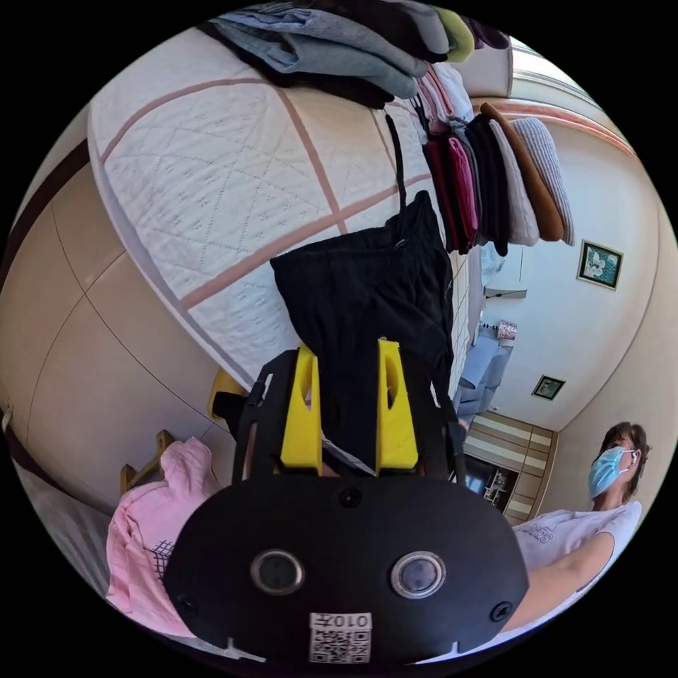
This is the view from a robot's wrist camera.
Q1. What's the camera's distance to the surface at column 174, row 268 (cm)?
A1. 14.0cm

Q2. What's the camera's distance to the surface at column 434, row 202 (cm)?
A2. 43.6cm

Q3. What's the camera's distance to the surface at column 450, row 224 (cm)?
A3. 49.2cm

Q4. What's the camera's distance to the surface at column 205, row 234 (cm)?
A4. 13.3cm

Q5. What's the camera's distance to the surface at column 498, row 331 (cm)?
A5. 240.4cm

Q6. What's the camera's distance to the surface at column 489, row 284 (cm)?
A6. 198.7cm

